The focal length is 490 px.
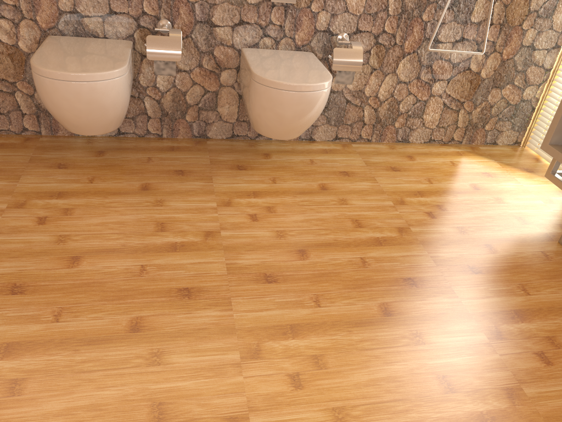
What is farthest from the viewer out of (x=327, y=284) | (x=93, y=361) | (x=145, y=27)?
(x=145, y=27)

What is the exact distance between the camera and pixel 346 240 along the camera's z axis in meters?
2.01

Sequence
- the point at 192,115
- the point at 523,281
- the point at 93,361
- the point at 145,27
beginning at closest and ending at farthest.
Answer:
the point at 93,361
the point at 523,281
the point at 145,27
the point at 192,115

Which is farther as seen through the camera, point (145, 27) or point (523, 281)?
point (145, 27)

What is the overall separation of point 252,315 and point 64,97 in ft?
3.69

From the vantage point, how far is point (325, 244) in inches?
77.5

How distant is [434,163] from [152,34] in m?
1.63

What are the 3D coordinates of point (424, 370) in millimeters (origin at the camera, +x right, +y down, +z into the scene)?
(438, 485, 1486)

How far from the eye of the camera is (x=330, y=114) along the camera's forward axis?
2.70 metres

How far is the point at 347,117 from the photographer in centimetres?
273

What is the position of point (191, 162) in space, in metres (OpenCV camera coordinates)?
(-0.44, -0.24, 2.42)

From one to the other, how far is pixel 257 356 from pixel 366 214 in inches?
38.3

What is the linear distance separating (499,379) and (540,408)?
129 millimetres

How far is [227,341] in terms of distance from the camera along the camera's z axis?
1492mm

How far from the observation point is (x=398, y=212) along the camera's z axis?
2.24m

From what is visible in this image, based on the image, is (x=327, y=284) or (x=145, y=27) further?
(x=145, y=27)

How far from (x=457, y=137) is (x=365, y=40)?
0.88 metres

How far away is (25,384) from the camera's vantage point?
129cm

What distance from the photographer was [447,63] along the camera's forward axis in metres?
2.66

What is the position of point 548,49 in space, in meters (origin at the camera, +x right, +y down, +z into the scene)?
(1.50, -0.91, 2.73)

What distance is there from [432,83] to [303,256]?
1429 millimetres

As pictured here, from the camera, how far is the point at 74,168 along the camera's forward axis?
2.25m

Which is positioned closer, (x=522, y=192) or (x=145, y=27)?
(x=145, y=27)
